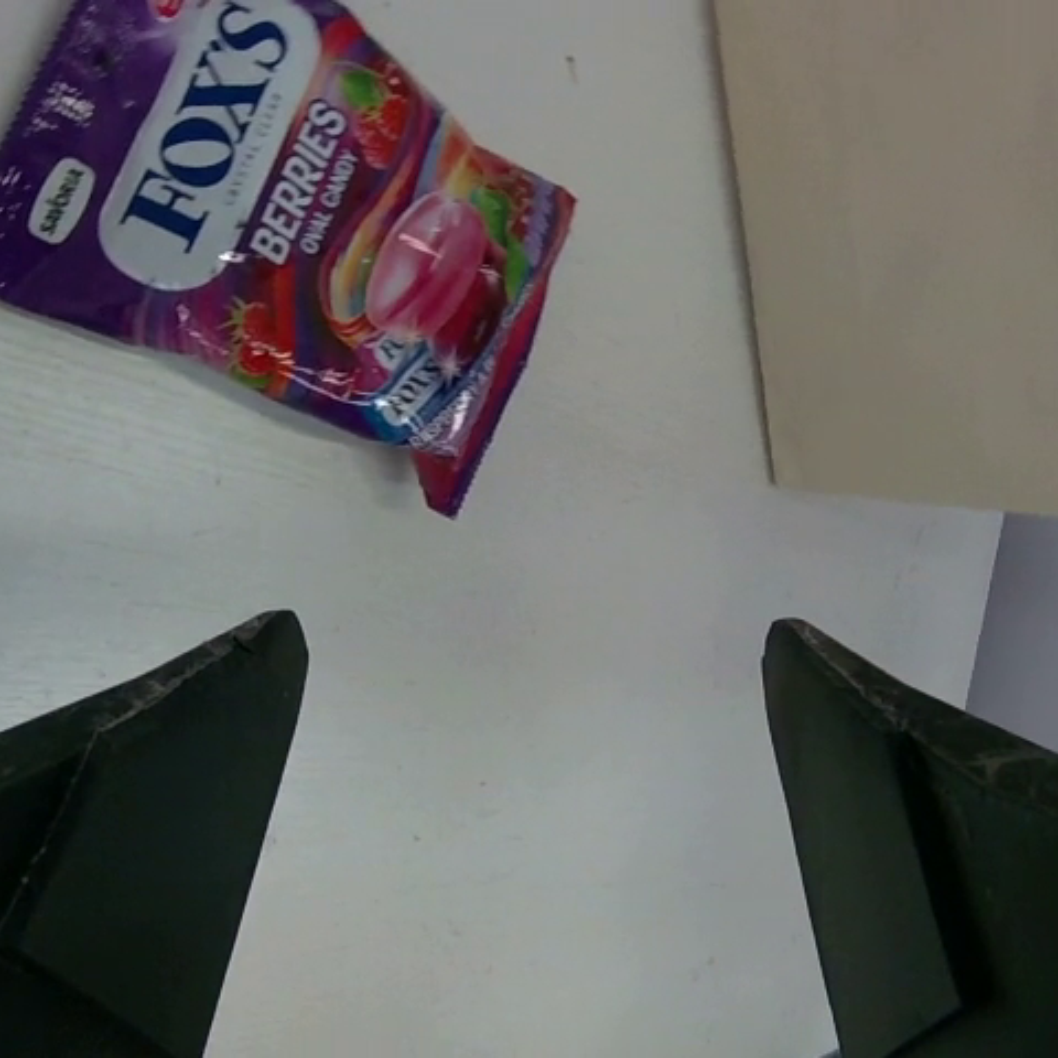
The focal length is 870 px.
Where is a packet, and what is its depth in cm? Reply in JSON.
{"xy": [228, 186], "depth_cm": 24.8}
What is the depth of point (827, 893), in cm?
11.3
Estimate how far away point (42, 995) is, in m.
0.077
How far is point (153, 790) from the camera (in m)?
0.097
